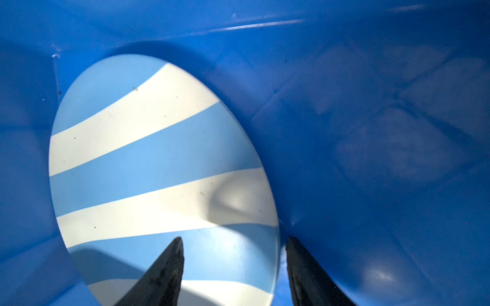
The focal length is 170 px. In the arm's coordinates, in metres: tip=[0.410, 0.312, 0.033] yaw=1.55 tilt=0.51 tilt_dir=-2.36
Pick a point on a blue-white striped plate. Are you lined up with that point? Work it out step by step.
Blue-white striped plate: pixel (159, 158)
Where the gripper would land: (237, 241)
Offset right in the picture ≈ -0.052 m
Offset up in the picture ≈ 0.042 m
Picture right, in the arm's axes = (cos(yaw), sin(yaw)) = (cos(1.55), sin(1.55)) = (0.021, 1.000)
Picture up, in the arm's axes = (-sin(yaw), cos(yaw)) = (-1.000, 0.021)
Move = offset right × picture right + offset up × picture up = -0.052 × (0.021, 1.000) + 0.042 × (-1.000, 0.021) = (-0.043, -0.051) m
Target = tip + move = (0.410, 0.312) + (-0.043, -0.051) = (0.367, 0.261) m
Length of the move = √((-0.043)² + (-0.051)²) = 0.067 m
Lined up (within 0.02 m)? 0.067 ≥ 0.02, so no
